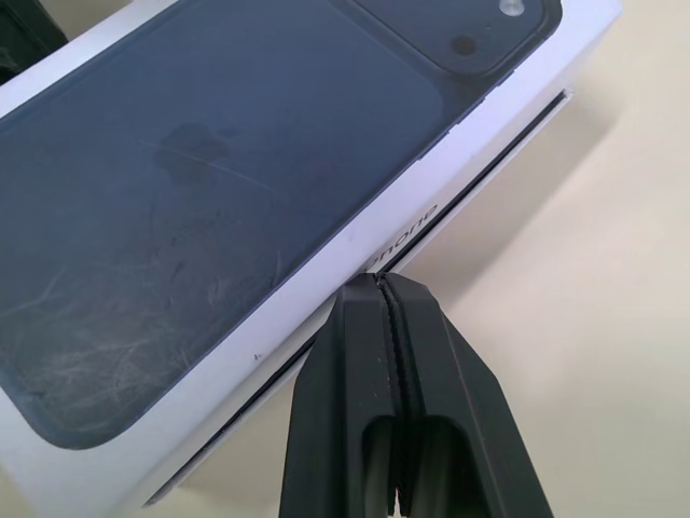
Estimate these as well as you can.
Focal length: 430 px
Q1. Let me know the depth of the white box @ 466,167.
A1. 9.8 cm

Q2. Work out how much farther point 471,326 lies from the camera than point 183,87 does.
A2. 2.9 cm

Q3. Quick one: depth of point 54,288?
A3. 8.7 cm

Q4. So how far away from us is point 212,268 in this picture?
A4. 8.9 cm

